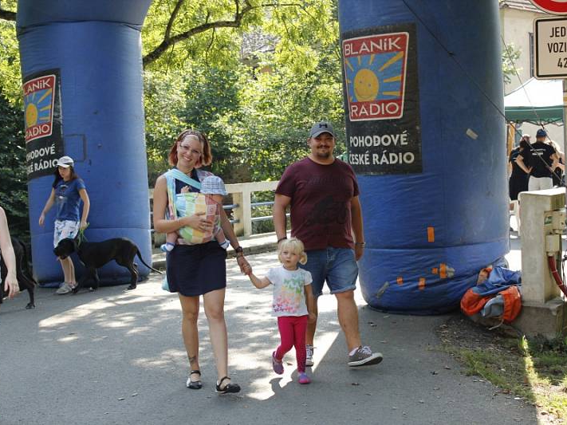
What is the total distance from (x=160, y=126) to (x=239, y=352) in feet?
65.4

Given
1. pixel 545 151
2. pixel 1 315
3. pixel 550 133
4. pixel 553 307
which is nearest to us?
pixel 553 307

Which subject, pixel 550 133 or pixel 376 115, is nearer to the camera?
pixel 376 115

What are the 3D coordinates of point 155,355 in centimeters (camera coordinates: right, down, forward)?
(-109, 122, 754)

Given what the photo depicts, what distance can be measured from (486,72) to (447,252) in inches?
72.3

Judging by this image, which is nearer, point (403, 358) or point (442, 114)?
point (403, 358)

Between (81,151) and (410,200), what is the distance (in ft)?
16.6

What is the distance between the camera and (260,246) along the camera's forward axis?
1647cm

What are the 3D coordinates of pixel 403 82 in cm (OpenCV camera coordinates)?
(115, -125, 849)

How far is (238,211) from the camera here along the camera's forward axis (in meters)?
17.9

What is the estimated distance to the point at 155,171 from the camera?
26.7m

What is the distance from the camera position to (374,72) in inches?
338

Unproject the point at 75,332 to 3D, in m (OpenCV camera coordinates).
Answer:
(-2.06, 1.18, 8.76)

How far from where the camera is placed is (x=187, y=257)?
6163mm

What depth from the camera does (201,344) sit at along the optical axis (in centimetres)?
786

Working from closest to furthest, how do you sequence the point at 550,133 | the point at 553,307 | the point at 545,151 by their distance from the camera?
1. the point at 553,307
2. the point at 545,151
3. the point at 550,133

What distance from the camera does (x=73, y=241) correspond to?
11.3m

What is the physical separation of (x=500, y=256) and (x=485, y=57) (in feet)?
6.57

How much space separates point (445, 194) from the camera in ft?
27.9

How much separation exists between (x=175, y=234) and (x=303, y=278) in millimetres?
989

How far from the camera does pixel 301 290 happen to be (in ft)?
21.0

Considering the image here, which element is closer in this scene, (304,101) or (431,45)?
(431,45)

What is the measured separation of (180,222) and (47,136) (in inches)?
249
